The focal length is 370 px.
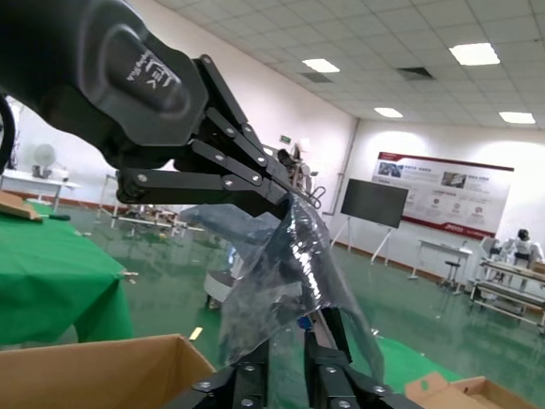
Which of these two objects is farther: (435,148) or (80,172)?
(435,148)

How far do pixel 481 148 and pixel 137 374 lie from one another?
9.48m

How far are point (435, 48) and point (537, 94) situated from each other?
86.00 inches

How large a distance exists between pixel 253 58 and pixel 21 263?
26.320 feet

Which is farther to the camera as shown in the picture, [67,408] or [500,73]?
[500,73]

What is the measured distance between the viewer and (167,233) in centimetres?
603.2

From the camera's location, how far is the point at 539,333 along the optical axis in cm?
583.3

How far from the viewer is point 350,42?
249.32 inches

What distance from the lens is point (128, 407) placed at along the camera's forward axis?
1.790 ft

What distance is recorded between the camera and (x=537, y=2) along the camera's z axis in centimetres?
423.0

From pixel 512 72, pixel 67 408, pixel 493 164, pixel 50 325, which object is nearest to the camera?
pixel 67 408

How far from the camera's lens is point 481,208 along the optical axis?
8.18m

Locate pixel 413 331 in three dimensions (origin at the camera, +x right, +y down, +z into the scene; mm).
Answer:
(1613, 1460, 4202)

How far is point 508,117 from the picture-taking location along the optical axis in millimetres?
7671

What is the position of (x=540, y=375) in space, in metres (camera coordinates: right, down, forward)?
(2.827, 1.806, 3.850)

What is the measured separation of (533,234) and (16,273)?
29.233 ft

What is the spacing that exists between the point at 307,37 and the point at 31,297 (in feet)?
21.43

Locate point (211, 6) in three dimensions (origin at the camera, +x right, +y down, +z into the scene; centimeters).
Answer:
(-106.9, -347.6, 640.7)

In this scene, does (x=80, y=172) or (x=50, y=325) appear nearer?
(x=50, y=325)

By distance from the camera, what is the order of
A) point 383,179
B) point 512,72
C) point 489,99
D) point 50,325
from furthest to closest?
point 383,179 > point 489,99 > point 512,72 > point 50,325

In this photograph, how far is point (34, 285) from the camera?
3.532 feet

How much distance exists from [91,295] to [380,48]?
20.751 ft

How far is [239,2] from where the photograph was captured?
6032 millimetres
